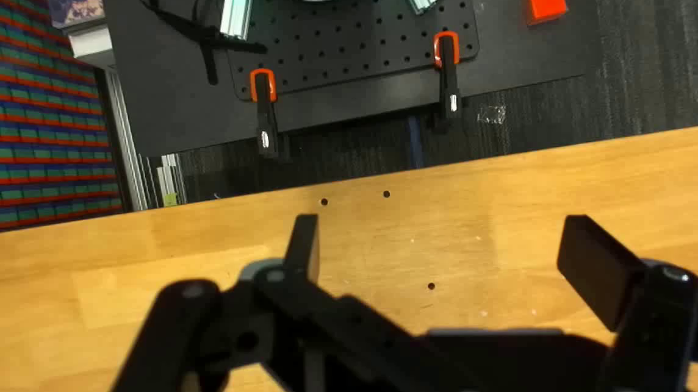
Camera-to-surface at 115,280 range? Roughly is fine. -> Approx. 0.60 m.
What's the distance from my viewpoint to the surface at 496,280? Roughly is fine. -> Approx. 0.56 m.
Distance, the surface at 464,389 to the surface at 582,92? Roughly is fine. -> Approx. 1.46 m.
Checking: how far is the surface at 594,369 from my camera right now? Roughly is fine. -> Approx. 0.08 m.
